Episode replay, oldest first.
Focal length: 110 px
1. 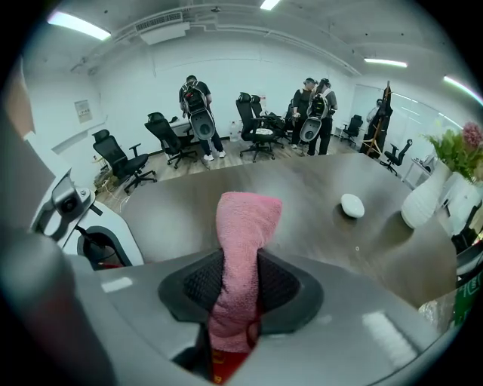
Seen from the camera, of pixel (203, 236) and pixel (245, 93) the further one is pixel (245, 93).
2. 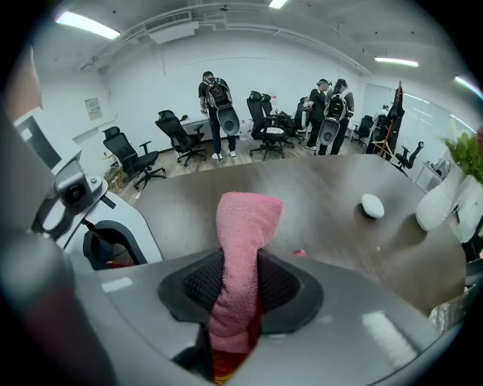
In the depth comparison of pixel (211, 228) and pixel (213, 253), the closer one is pixel (213, 253).
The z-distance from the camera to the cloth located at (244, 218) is 0.11m.
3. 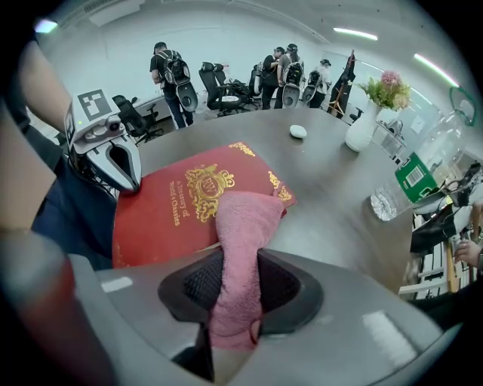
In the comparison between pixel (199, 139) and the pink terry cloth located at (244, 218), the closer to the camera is the pink terry cloth located at (244, 218).
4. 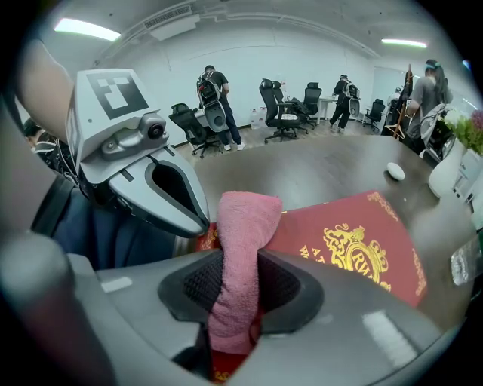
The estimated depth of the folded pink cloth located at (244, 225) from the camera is 0.11m.
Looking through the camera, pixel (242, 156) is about 0.34m away.
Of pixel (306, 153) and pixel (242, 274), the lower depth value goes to pixel (242, 274).
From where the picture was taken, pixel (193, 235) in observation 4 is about 0.11m away.
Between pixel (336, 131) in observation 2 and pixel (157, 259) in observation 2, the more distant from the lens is pixel (336, 131) in observation 2.
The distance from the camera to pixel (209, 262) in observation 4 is 0.08m.
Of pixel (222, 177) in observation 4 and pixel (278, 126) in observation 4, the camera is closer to pixel (222, 177) in observation 4.
